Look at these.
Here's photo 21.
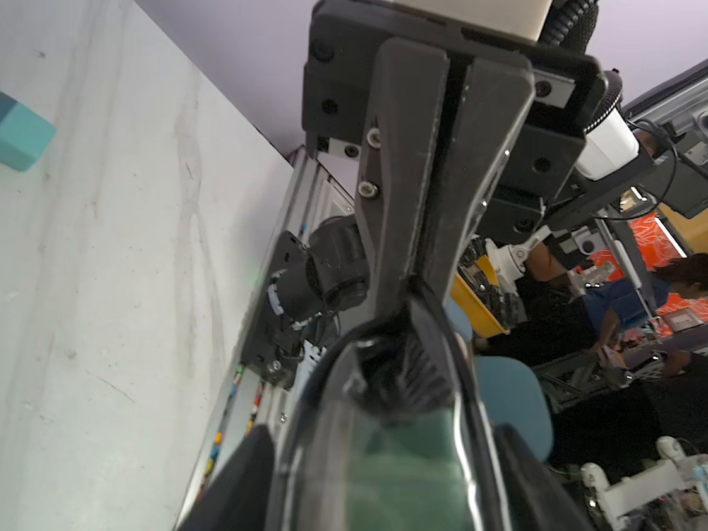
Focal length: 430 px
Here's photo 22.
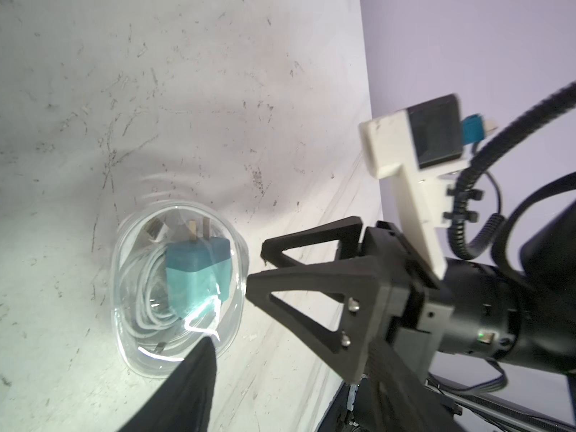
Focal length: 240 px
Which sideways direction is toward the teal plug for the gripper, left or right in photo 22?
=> Left
